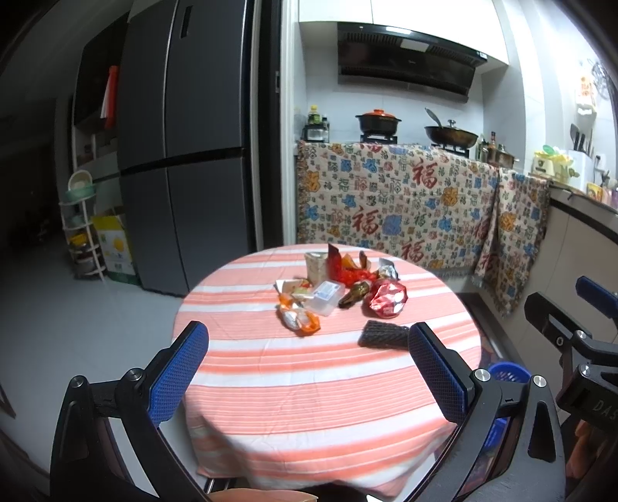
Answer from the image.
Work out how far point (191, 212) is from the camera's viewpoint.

About 96.1 centimetres

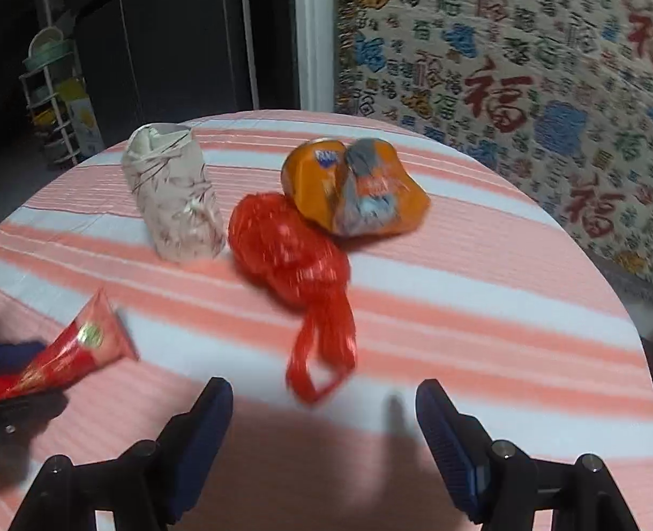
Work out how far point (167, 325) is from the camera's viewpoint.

About 16.8 centimetres

